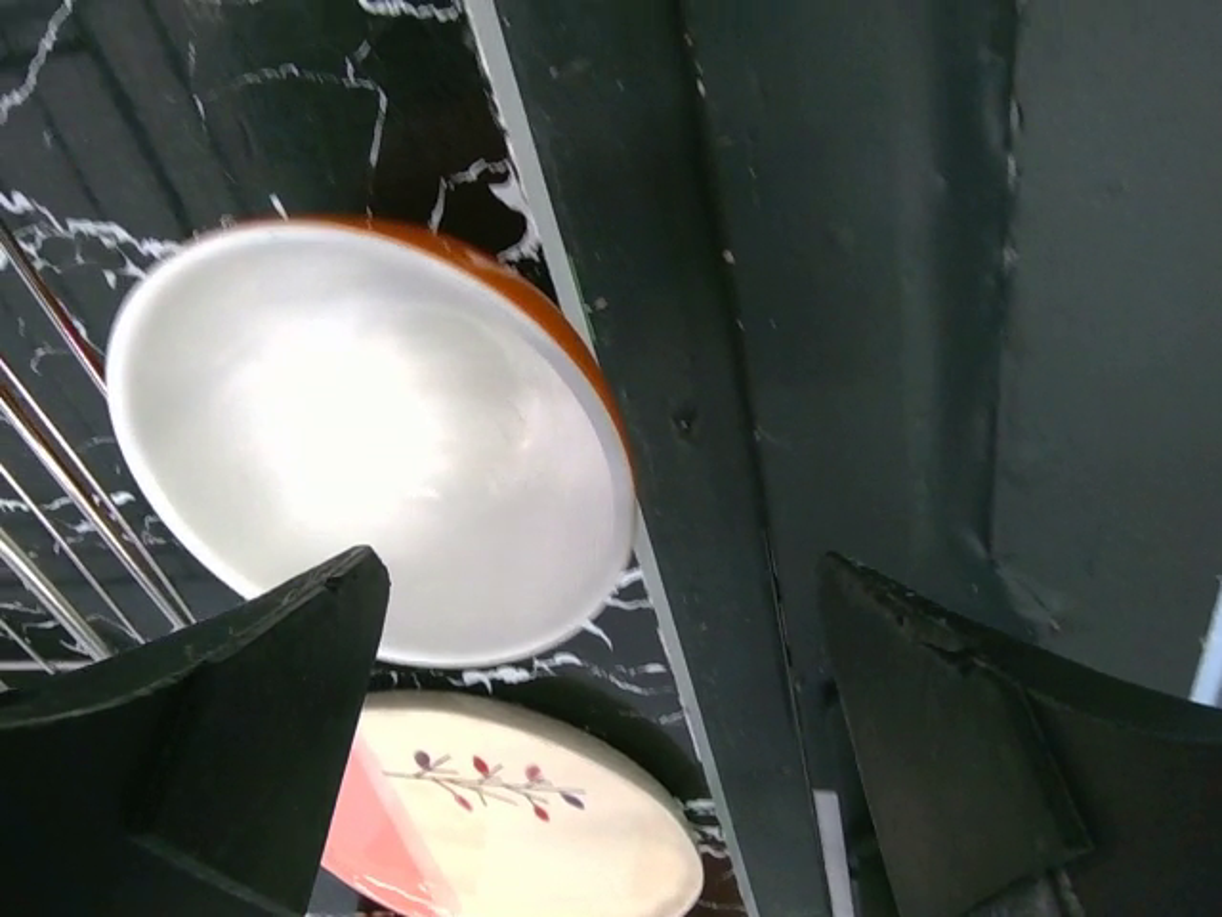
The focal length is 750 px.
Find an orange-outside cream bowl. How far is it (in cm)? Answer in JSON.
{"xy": [363, 440], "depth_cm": 19.3}
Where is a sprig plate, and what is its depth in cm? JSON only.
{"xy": [516, 822], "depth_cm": 34.2}
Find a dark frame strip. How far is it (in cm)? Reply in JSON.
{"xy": [650, 383], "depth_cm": 20.4}
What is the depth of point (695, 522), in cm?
23.0
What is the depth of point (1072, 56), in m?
0.14
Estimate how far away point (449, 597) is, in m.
0.20
